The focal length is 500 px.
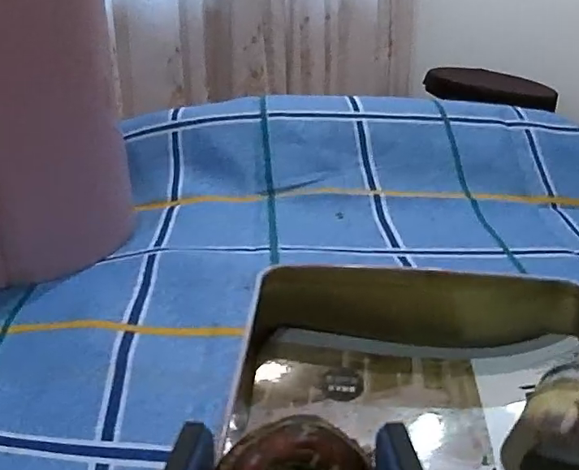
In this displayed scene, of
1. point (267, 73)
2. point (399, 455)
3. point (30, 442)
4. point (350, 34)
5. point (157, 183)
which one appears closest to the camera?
point (399, 455)

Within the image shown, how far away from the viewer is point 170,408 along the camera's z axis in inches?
7.68

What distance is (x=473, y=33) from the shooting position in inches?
91.27

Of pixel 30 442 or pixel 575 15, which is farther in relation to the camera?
pixel 575 15

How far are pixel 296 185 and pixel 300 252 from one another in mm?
93

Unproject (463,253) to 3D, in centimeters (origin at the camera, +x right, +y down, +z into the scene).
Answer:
(11.4, 1.0, 31.2)

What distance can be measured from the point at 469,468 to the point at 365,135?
294 millimetres

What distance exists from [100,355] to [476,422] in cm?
17.6

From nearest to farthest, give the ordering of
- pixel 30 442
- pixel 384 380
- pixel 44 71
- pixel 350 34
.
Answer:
1. pixel 30 442
2. pixel 384 380
3. pixel 44 71
4. pixel 350 34

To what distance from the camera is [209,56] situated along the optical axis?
4.361 feet

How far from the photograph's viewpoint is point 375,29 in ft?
6.757

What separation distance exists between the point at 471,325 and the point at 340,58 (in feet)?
6.167

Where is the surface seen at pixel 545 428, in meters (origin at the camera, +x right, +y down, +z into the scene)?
(0.067, 0.048, 0.109)

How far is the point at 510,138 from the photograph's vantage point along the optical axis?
1.330 feet

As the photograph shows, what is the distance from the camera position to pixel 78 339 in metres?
0.234

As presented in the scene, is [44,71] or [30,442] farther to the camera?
[44,71]

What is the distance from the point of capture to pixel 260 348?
219 millimetres

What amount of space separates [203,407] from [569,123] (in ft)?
1.381

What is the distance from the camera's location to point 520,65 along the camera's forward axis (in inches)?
89.34

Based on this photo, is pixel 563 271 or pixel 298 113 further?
pixel 298 113

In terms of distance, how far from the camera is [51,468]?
163mm

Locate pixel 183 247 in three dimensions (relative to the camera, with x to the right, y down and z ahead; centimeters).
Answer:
(-7.0, 0.7, 32.2)
